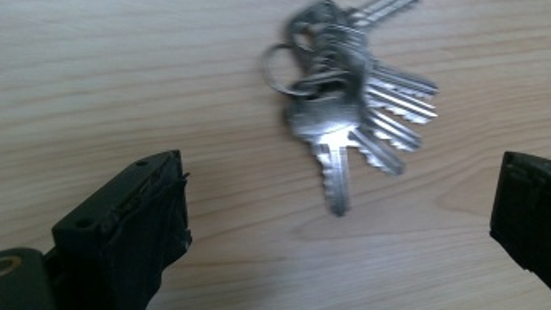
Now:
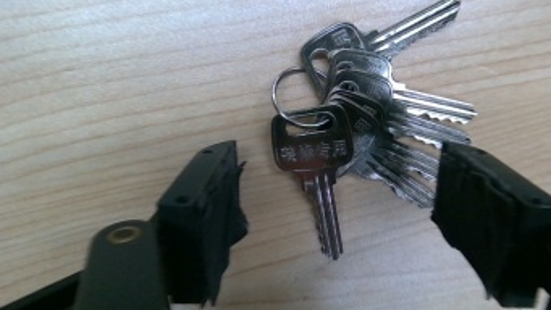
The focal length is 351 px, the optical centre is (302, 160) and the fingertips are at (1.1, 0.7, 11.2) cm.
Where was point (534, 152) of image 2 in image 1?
[482, 129]
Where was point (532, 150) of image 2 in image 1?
[481, 127]
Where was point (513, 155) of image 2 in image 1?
[465, 131]
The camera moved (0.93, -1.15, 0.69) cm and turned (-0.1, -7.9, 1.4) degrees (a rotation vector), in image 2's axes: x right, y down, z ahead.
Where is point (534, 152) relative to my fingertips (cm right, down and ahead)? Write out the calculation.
In image 1: (482, 129)
Lens distortion: small
Corrected for the turn = (482, 129) rotated by (0.1, 7.9, -1.4) degrees = (547, 120)
Disparity in y = 120 - 152 = -32 px
Pixels from centre = 120 - 160 = -40 px
Depth = (focal length · move down - pixels from centre · move ahead) / disparity = (351 · (-1.15) - (-40) · 0.69) / (-32) = (-403.65 - (-27.6)) / (-32) = -376.05 / (-32) = 11.8 cm
Right of the camera = (x - centre x) · depth / focal length = (534 - 302) · 11.8 / 351 = 7.8 cm
Down from the camera = (y - centre y) · depth / focal length = (152 - 160) · 11.8 / 351 = -0.3 cm
From the fingertips = (right, down, depth) - fingertips = (7.8, -0.3, 11.8) - (1.1, 0.7, 11.2) = (6.7, -1.0, 0.6) cm
Would the fingertips close on that exact spot? no
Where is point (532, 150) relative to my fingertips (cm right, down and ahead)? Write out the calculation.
In image 1: (481, 127)
Lens distortion: small
Corrected for the turn = (481, 127) rotated by (0.1, 7.9, -1.4) degrees = (546, 118)
Disparity in y = 118 - 150 = -32 px
Pixels from centre = 118 - 160 = -42 px
Depth = (focal length · move down - pixels from centre · move ahead) / disparity = (351 · (-1.15) - (-42) · 0.69) / (-32) = (-403.65 - (-28.98)) / (-32) = -374.67 / (-32) = 11.7 cm
Right of the camera = (x - centre x) · depth / focal length = (532 - 302) · 11.7 / 351 = 7.7 cm
Down from the camera = (y - centre y) · depth / focal length = (150 - 160) · 11.7 / 351 = -0.3 cm
From the fingertips = (right, down, depth) - fingertips = (7.7, -0.3, 11.7) - (1.1, 0.7, 11.2) = (6.6, -1.0, 0.5) cm
Would the fingertips close on that exact spot? no
